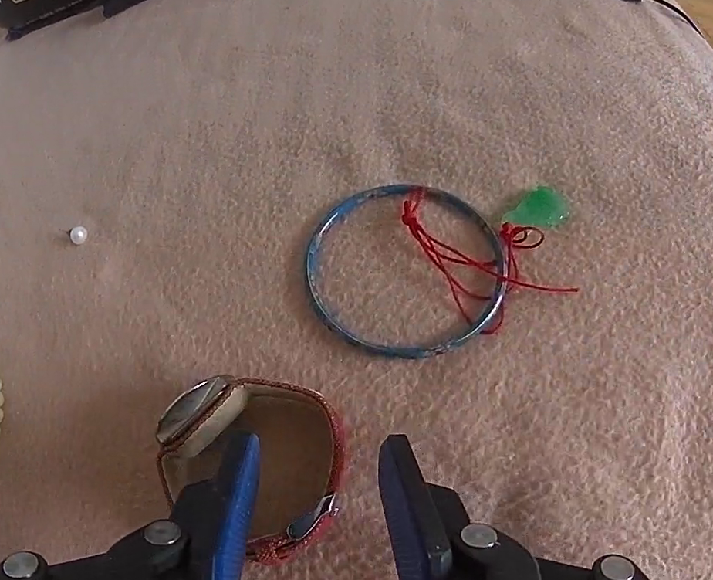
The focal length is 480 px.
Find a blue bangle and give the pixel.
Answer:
[403,273]

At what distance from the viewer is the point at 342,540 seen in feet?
0.420

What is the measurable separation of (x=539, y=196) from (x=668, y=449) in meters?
0.105

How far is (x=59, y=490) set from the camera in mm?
142

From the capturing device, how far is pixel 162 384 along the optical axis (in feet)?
0.519

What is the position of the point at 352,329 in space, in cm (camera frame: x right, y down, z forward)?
(-0.1, 1.3, 15.8)

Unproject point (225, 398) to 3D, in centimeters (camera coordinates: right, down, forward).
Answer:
(-3.9, 3.3, 13.7)

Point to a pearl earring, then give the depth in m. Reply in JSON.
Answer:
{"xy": [79, 235], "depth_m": 0.194}

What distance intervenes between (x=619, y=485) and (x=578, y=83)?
18.4cm

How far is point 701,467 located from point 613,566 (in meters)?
0.093

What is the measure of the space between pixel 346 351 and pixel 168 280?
0.078 metres

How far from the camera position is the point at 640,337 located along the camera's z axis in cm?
14.5

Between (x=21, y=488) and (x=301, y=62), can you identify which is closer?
(x=21, y=488)

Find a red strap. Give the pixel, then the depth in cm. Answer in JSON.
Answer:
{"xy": [338, 447], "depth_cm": 13.9}

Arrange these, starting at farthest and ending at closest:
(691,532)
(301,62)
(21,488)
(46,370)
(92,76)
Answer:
(92,76), (301,62), (46,370), (21,488), (691,532)

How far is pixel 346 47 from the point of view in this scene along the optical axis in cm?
23.7

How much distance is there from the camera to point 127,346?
167mm

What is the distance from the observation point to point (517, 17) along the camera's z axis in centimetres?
23.8

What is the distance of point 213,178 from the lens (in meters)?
0.201

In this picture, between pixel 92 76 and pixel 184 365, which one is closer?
pixel 184 365
